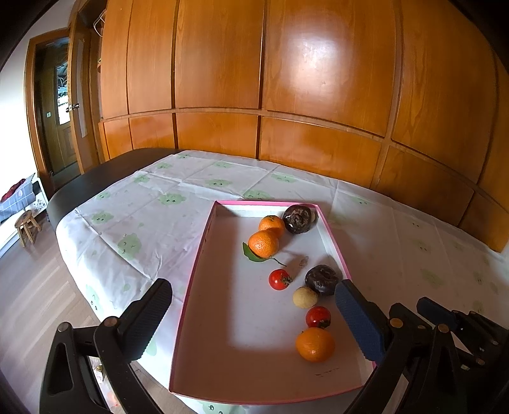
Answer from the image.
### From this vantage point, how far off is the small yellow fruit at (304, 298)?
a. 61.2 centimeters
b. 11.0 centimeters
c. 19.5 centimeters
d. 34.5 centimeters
c.

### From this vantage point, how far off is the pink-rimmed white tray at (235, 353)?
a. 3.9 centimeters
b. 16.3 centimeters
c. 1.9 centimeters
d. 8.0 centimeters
b.

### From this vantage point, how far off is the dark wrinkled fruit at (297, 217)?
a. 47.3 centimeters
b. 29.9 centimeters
b.

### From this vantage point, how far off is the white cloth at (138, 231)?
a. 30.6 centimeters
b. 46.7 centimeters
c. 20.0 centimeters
a.

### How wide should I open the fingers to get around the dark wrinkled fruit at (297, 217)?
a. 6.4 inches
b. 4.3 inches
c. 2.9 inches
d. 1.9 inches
d.

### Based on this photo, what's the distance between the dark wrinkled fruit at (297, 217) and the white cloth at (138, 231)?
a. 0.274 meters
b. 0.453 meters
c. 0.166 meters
a.

